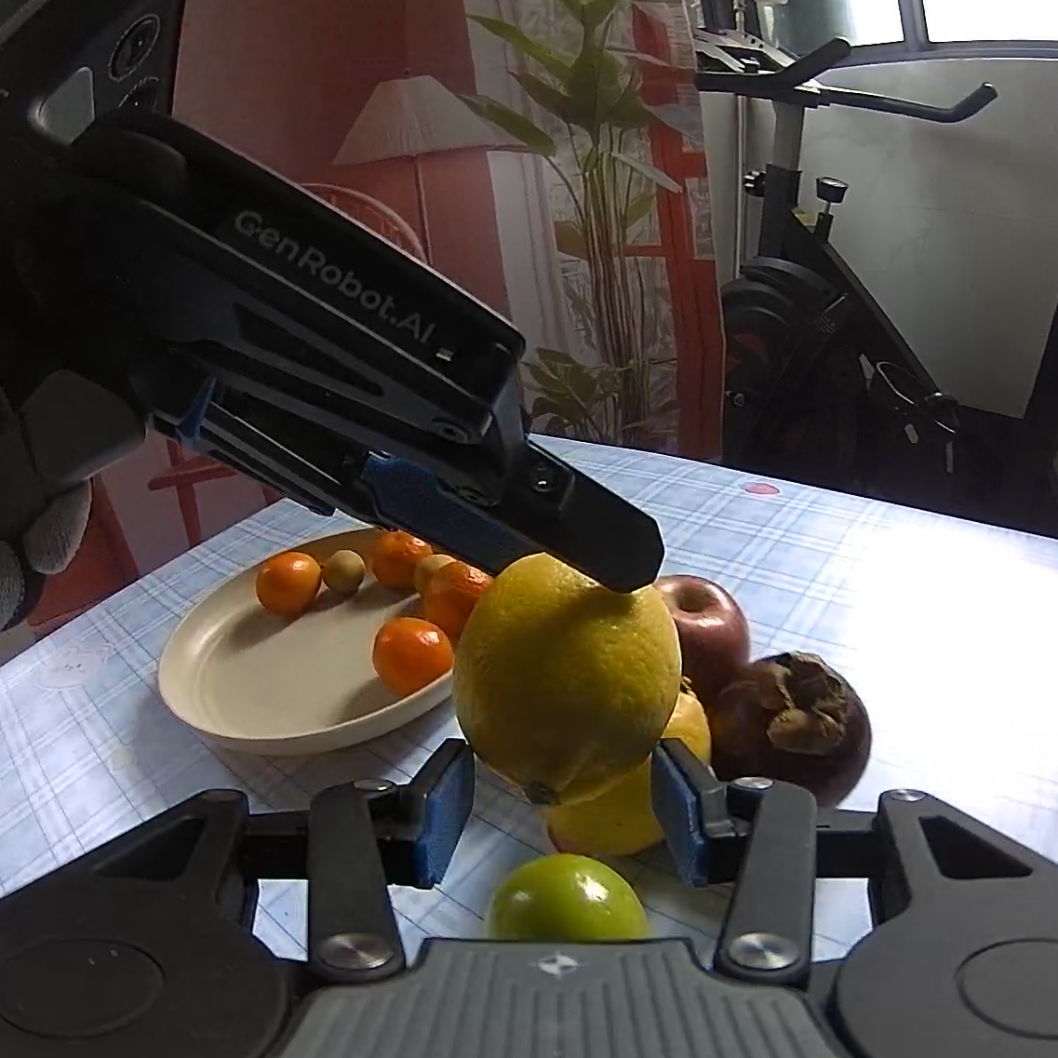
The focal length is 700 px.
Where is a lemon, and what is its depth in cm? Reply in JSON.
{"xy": [565, 670], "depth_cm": 13.3}
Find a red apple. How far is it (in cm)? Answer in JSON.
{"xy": [710, 619], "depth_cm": 26.1}
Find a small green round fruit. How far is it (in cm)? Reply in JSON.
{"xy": [560, 896], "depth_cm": 17.7}
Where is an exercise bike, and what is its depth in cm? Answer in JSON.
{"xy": [829, 396], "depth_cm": 110.2}
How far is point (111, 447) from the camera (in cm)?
11.8
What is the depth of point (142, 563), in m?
0.87
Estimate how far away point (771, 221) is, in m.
1.06
